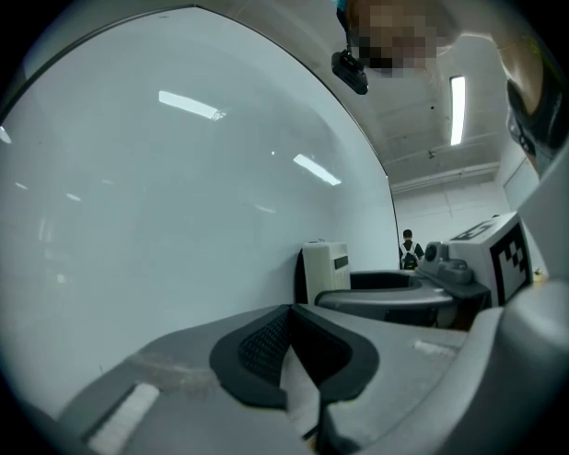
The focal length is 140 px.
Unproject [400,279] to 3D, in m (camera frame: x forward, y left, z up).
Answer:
(0.124, -0.130, -0.058)

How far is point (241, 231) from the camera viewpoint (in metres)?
0.121

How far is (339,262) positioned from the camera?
0.413 feet

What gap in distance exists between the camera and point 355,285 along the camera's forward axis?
15.2 cm

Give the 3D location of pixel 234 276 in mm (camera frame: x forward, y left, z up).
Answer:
(110, 43, -42)

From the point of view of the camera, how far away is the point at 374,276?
143mm

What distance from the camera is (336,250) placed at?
126 millimetres

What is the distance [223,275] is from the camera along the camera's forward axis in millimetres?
104

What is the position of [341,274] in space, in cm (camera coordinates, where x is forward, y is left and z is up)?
(12.6, -5.5, -4.5)

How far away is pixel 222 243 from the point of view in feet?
0.353

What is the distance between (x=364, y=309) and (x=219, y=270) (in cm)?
11.3

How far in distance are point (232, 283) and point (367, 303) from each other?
0.349 feet

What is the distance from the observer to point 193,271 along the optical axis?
8.9 cm

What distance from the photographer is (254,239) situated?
129 mm
